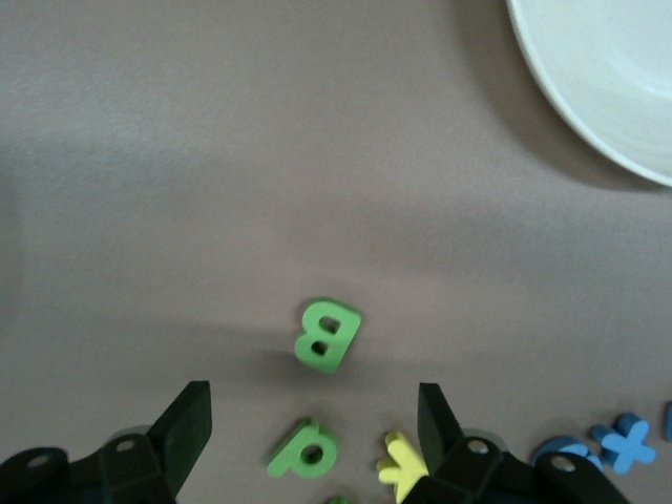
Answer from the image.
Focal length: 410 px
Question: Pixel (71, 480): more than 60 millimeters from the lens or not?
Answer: Yes

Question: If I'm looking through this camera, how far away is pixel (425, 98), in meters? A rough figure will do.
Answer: About 0.18 meters

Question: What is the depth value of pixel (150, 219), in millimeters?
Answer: About 179 millimeters

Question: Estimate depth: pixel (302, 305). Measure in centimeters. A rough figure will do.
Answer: About 19 centimeters

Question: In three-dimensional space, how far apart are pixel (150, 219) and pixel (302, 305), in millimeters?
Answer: About 77 millimeters

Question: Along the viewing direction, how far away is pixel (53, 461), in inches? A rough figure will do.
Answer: About 4 inches

